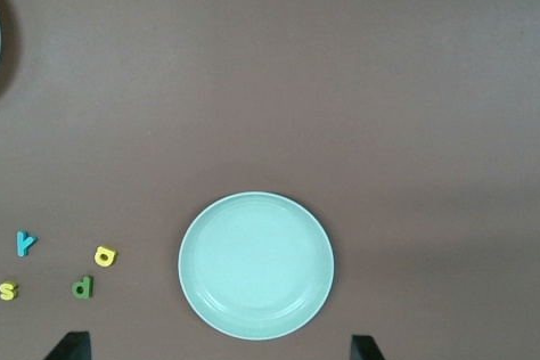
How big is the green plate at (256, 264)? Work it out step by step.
Real span ≈ 20.0 cm
Opposite edges: (178, 266), (334, 266)
Span in the image = 334 - 178 = 156 px
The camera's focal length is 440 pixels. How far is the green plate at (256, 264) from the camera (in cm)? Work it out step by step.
Depth = focal length · real span / span in the image = 440 · 20.0 / 156 = 56.4 cm
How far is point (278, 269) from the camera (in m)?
0.583
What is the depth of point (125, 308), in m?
0.610
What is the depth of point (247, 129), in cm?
56.1
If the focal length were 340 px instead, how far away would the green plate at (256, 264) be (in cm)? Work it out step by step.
Depth = focal length · real span / span in the image = 340 · 20.0 / 156 = 43.6 cm
